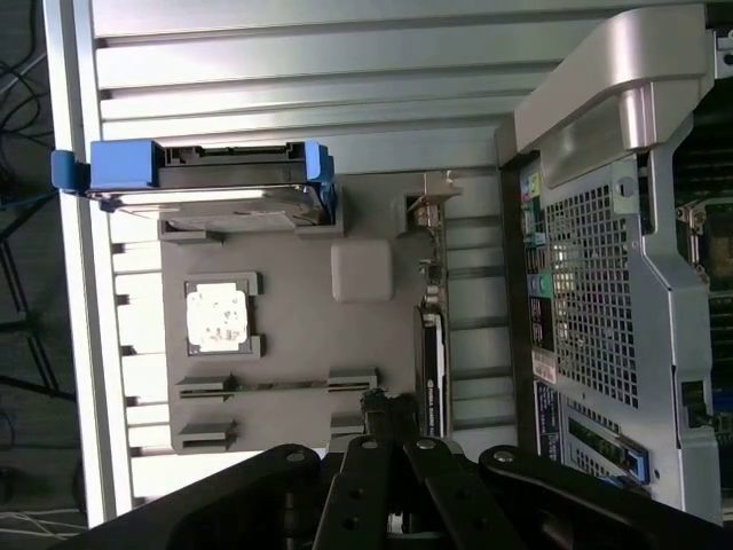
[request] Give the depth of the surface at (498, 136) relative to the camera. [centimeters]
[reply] I'd estimate 33 centimeters.
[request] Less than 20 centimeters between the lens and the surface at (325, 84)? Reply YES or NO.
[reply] NO
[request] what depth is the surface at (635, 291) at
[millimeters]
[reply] 210 millimeters from the camera.
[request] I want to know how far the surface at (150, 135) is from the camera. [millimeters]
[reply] It's 350 millimeters away.
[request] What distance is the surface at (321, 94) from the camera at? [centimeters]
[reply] Close to 35 centimeters.
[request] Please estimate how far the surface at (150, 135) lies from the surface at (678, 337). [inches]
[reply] Roughly 14 inches in a straight line.
